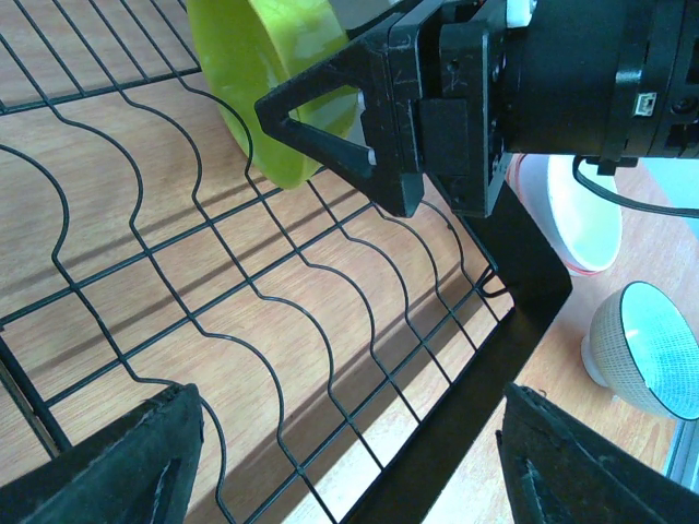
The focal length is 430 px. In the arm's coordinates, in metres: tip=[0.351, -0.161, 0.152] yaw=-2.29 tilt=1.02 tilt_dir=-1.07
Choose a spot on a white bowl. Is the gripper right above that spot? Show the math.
White bowl: at (639, 344)
Where the gripper would land: (206, 445)
Gap right in the image ≈ 0.376 m
Gap up in the image ≈ 0.101 m
Image right, in the arm's axes = (cos(yaw), sin(yaw)) = (cos(-2.29), sin(-2.29)) = (-0.659, -0.752)
Image up, in the arm's axes = (-sin(yaw), cos(yaw)) = (0.752, -0.659)
Move = gap right × image right + gap up × image up = 0.376 × (-0.659, -0.752) + 0.101 × (0.752, -0.659) = (-0.172, -0.349) m
Target = tip + move = (0.351, -0.161) + (-0.172, -0.349) = (0.179, -0.510) m
Length of the move = √((-0.172)² + (-0.349)²) = 0.389 m
Lined up (within 0.02 m)? 0.389 ≥ 0.02, so no
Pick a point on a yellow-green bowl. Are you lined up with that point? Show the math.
Yellow-green bowl: at (253, 44)
Where the gripper would land: (206, 445)
Gap right in the image ≈ -0.021 m (measured parallel to the ground, though from here the point appears right of the landing spot)
Gap up in the image ≈ 0.202 m
Image right, in the arm's axes = (cos(yaw), sin(yaw)) = (cos(-2.29), sin(-2.29)) = (-0.659, -0.752)
Image up, in the arm's axes = (-sin(yaw), cos(yaw)) = (0.752, -0.659)
Move = gap right × image right + gap up × image up = -0.021 × (-0.659, -0.752) + 0.202 × (0.752, -0.659) = (0.166, -0.117) m
Target = tip + move = (0.351, -0.161) + (0.166, -0.117) = (0.517, -0.278) m
Length of the move = √(0.166² + (-0.117)²) = 0.203 m
Lined up (within 0.02 m)? 0.203 ≥ 0.02, so no
